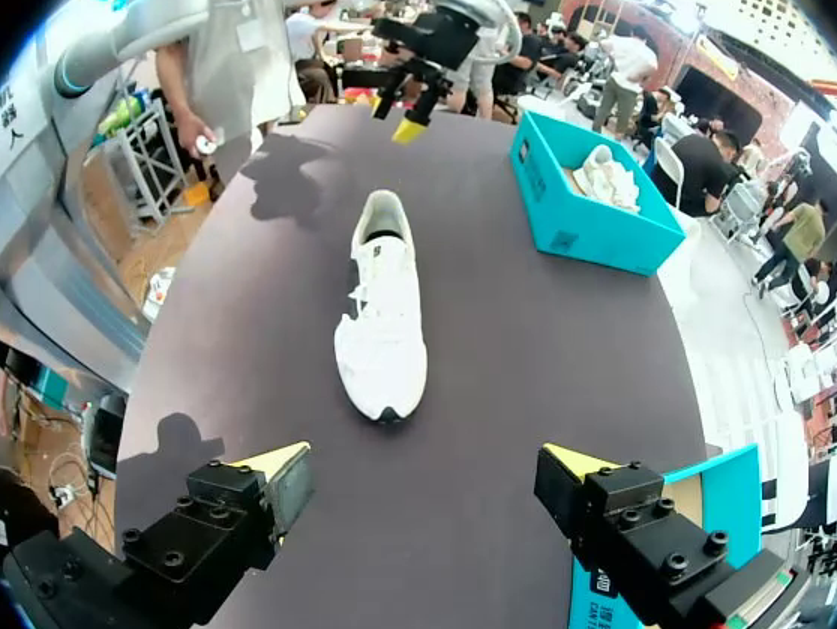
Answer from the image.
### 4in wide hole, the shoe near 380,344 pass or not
yes

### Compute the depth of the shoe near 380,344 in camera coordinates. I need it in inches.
around 13.0in

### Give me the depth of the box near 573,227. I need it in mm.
around 475mm

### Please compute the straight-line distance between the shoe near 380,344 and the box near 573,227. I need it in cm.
around 38.4cm

